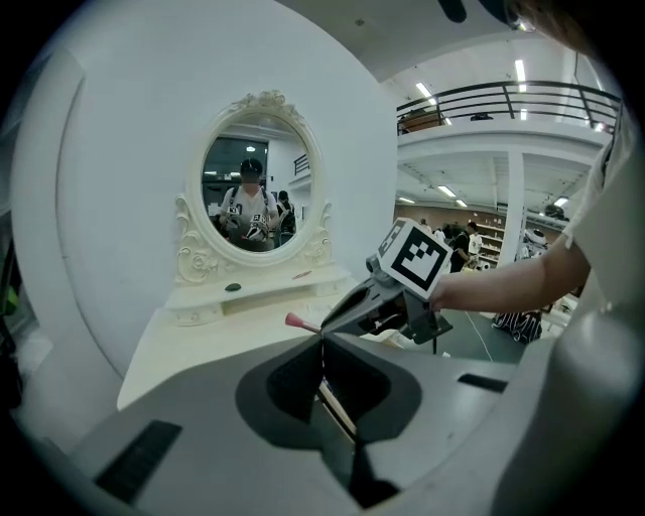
How far into the scene is the surface at (448, 213), counting from the camera? I need it in m. Answer: 3.943 meters
Estimate the distance that separates the surface at (310, 216) and the surface at (183, 300). I need it in m. Answer: 0.592 meters
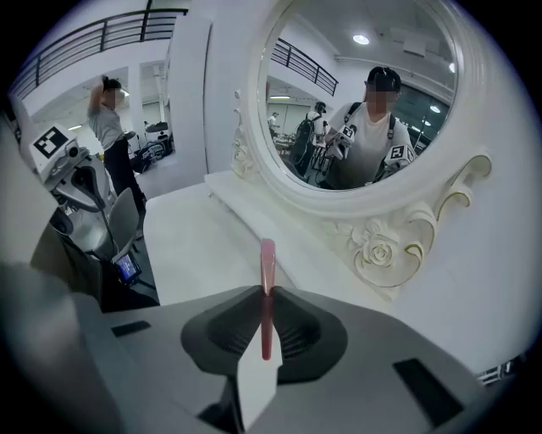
How far into the scene is the pink stick @ (266, 272), counting from the camera? I need it in m. Answer: 0.122 meters
Estimate the distance that separates the surface at (174, 139) and the pink stick @ (266, 272). I need it in m. Answer: 1.146 meters
